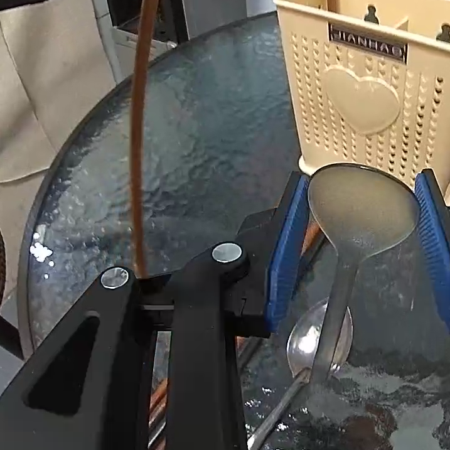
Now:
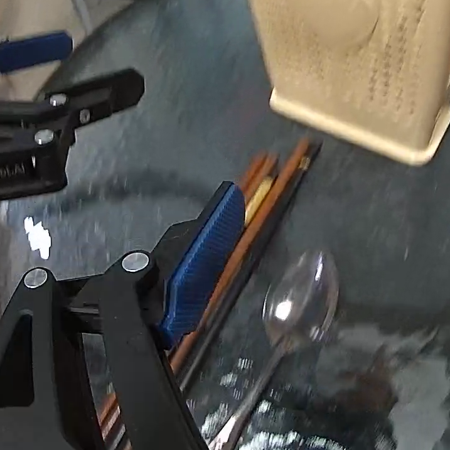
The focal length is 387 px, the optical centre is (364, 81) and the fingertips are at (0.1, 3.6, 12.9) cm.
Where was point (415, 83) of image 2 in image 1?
[428, 165]
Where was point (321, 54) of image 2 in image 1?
[347, 135]
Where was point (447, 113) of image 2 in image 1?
out of view
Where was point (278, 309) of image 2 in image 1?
[301, 344]
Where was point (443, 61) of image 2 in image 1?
out of view
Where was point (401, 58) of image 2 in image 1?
[417, 144]
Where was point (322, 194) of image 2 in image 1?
[343, 250]
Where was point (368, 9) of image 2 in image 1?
[391, 102]
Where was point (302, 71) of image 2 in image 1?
[329, 146]
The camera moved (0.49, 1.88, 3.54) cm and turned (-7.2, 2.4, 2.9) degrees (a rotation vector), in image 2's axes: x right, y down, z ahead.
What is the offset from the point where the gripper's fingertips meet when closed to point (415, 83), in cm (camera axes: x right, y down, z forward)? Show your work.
In image 1: (428, 165)
Lens distortion: too large to triangulate
Depth by eye ~ 21.0 cm
Right of the camera = (x - centre x) * depth / focal length = (415 - 364) * 21.0 / 387 = 2.8 cm
Down from the camera = (y - centre y) * depth / focal length = (83 - 81) * 21.0 / 387 = 0.1 cm
From the fingertips = (right, down, depth) - fingertips = (2.8, 0.1, 21.0) - (0.1, 3.6, 12.9) = (2.7, -3.5, 8.1) cm
Would the fingertips close on that exact spot? no
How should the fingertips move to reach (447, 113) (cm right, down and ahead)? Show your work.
In image 1: out of view, so can't triangulate
Depth by eye ~ 28.0 cm
Right of the camera = (x - centre x) * depth / focal length = (447 - 364) * 28.0 / 387 = 6.0 cm
Down from the camera = (y - centre y) * depth / focal length = (113 - 81) * 28.0 / 387 = 2.3 cm
From the fingertips = (right, down, depth) - fingertips = (6.0, 2.3, 28.0) - (0.1, 3.6, 12.9) = (5.9, -1.3, 15.1) cm
Would the fingertips close on that exact spot? no
